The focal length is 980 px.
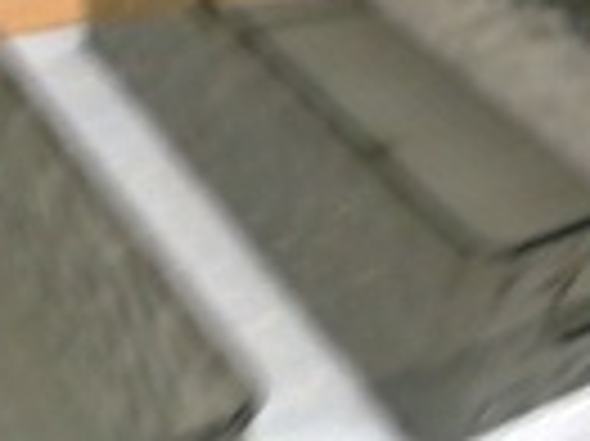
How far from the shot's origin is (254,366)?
29.4 centimetres

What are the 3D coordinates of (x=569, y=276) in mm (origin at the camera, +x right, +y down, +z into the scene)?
(71, 14, 252)

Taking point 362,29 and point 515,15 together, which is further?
point 362,29

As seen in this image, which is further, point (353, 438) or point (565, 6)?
point (565, 6)

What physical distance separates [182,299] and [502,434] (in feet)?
0.414

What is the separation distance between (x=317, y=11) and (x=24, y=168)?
236 mm

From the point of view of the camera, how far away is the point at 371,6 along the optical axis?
487 mm

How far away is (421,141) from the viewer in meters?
0.398

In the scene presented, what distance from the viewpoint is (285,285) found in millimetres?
317

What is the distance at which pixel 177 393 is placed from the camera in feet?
0.716

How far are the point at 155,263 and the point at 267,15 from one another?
0.276 m

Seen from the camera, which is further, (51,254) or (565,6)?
(565,6)

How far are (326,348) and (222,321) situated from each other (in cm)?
3.4

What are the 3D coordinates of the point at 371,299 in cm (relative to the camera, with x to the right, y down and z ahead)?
(2.1, 2.2, 27.3)

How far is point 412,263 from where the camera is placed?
25.1 cm

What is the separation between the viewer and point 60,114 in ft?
1.263

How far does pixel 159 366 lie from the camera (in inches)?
8.85

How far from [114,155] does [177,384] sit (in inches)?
6.70

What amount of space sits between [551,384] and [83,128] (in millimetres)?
202

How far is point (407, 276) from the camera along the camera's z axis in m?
0.255

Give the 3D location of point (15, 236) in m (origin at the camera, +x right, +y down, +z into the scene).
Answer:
(-0.084, 0.005, 0.297)

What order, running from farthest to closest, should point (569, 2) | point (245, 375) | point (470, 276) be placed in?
point (569, 2), point (470, 276), point (245, 375)

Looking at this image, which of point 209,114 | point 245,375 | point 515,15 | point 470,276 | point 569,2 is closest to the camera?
point 245,375
